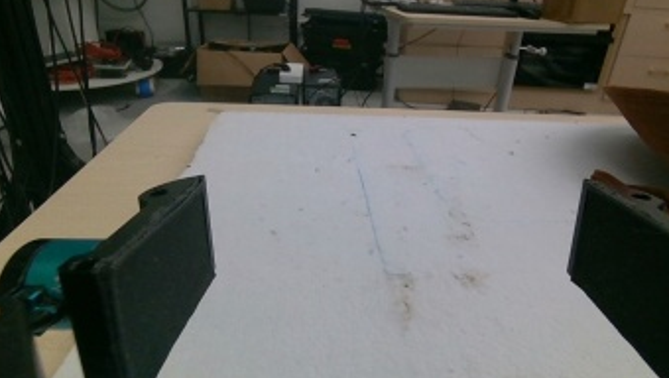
* **farthest of the point at (463,290) and the point at (664,87):** The point at (664,87).
* **depth of the point at (658,24):** 221.2 cm.
* **the point at (8,48) vs the point at (544,323) depth delta:** 73.9 cm.
* **nearer the camera, the point at (506,229) or the point at (107,304):** The point at (107,304).
* **the point at (463,290) → the point at (107,304) length:** 20.1 cm.
